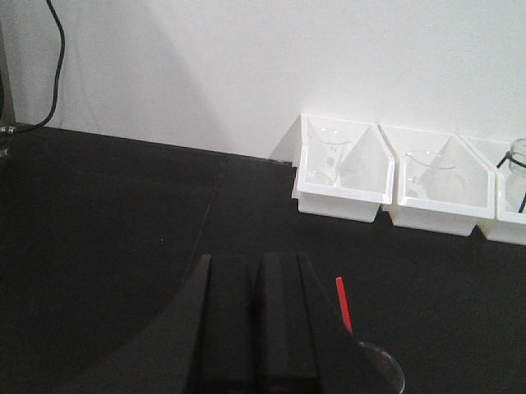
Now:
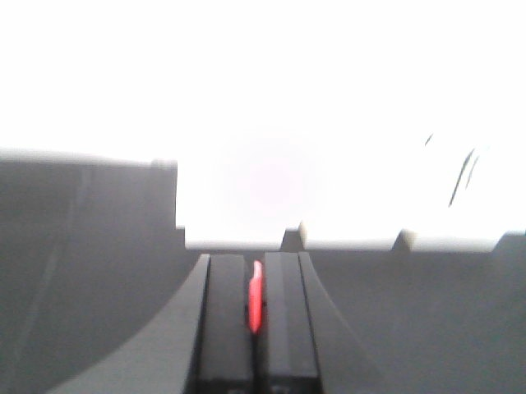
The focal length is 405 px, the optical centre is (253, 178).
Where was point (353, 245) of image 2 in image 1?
[435, 226]
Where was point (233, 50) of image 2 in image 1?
[344, 71]
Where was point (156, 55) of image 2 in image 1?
[285, 73]
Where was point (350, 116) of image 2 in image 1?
[437, 129]
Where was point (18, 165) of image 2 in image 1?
[175, 150]
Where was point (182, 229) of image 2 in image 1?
[297, 201]
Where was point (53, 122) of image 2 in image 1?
[203, 120]
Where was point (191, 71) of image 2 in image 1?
[310, 86]
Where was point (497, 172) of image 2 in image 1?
out of view
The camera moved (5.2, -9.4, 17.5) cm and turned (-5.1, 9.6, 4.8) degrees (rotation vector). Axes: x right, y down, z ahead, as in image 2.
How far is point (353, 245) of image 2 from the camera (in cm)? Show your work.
Match in image 1: (435, 226)
Lens distortion: small
With the camera's turn undone = (435, 226) rotated by (5.1, -9.6, -4.8) degrees = (359, 176)
Parallax in y = 176 - 245 = -69 px
Pixels from centre = 176 - 178 = -2 px
Depth = (focal length * move down - pixels from centre * move ahead) / parallax = (405 * (-9.4) - (-2) * 17.5) / (-69) = (-3807 - (-35)) / (-69) = -3772 / (-69) = 54.7 cm
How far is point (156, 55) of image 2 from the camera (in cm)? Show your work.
Match in image 1: (285, 73)
Lens distortion: small
With the camera's turn undone = (285, 73) rotated by (5.1, -9.6, -4.8) degrees = (206, 34)
Parallax in x = 206 - 156 = 50 px
Pixels from centre = 206 - 253 = -47 px
Depth = (focal length * move right - pixels from centre * move ahead) / parallax = (405 * 5.2 - (-47) * 17.5) / 50 = (2106 - (-822.5)) / 50 = 2928.5 / 50 = 58.6 cm
